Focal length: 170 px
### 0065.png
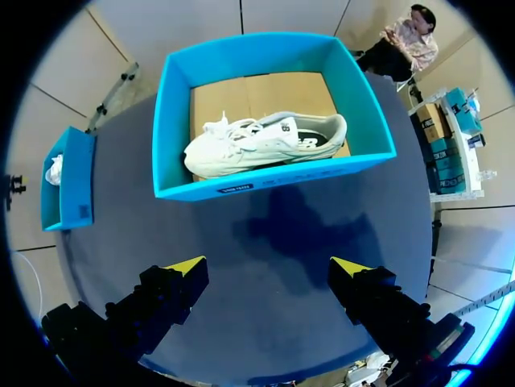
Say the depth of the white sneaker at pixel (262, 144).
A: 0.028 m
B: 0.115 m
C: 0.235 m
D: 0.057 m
C
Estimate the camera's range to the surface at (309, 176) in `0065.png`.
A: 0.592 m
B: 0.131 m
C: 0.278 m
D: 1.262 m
C
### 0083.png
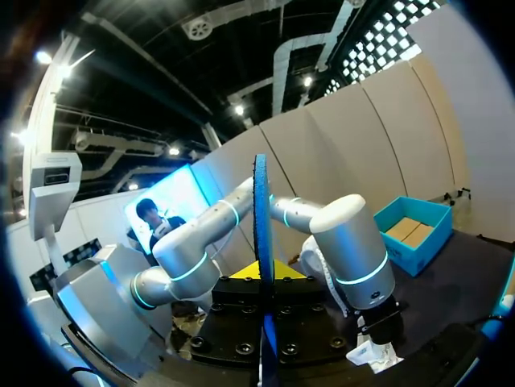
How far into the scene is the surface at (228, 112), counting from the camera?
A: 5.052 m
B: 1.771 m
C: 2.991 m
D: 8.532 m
A
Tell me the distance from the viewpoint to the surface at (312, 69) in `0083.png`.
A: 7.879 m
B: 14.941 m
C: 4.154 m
C
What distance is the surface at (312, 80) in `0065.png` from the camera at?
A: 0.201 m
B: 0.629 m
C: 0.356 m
C
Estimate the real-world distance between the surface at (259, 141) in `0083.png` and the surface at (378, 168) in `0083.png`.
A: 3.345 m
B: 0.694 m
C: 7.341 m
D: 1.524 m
D
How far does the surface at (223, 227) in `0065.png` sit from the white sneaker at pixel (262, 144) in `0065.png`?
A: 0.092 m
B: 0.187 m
B
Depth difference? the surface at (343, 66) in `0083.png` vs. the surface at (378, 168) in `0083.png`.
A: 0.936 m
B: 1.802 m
B
